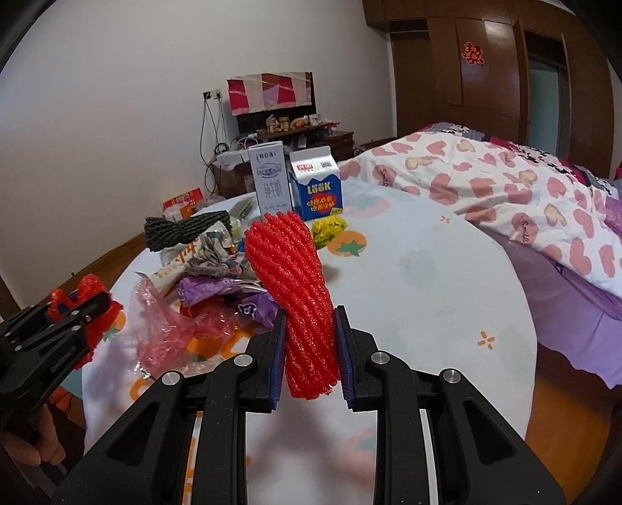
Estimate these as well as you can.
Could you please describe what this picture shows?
A black gripper holds a shiny red ridged bundle over a round table with a white patterned cover, cluttered with wrappers and cartons, in a bedroom with a heart-patterned bed and brown wardrobes.

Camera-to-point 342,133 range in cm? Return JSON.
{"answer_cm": 231.0}

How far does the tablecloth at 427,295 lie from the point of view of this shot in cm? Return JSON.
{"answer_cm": 22.8}

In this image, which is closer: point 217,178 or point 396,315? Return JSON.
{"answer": "point 396,315"}

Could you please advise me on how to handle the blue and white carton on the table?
Please grip it gently by its sides and keep it upright, so that it isn't crushed or spilled.

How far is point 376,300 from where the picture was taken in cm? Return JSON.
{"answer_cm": 23.7}

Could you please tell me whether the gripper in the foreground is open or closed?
Partly closed, around an object.

